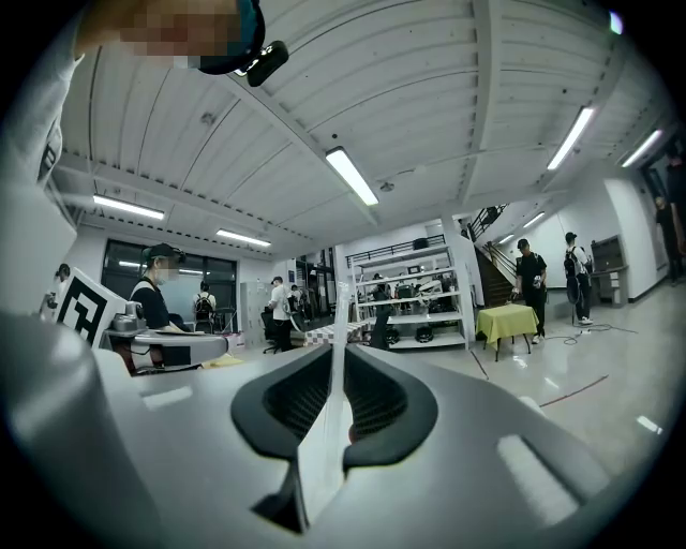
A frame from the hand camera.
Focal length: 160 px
I wonder if the spot at pixel <310, 197> is further away from the camera than the spot at pixel <327, 226>.
[1] No [2] Yes
1
The spot at pixel <261, 288> nearer to the lens than the spot at pixel <364, 174>?
[1] No [2] Yes
1
What distance is the spot at pixel <384, 337> from the camera at?
[1] 349cm [2] 584cm [3] 209cm
3
Tell me the distance between the spot at pixel <327, 226> and the spot at pixel <310, 197>.
[1] 707cm [2] 221cm [3] 124cm [4] 395cm
3
If you stretched a string from the spot at pixel <384, 337> straight to the spot at pixel <261, 288>, how long would it be?
[1] 371cm [2] 177cm [3] 84cm
1
What's the depth to the spot at pixel <456, 208>?
[1] 147cm [2] 295cm
2
From this vantage point, how far off is the spot at pixel <273, 327>?
[1] 162cm [2] 239cm [3] 523cm [4] 354cm
4
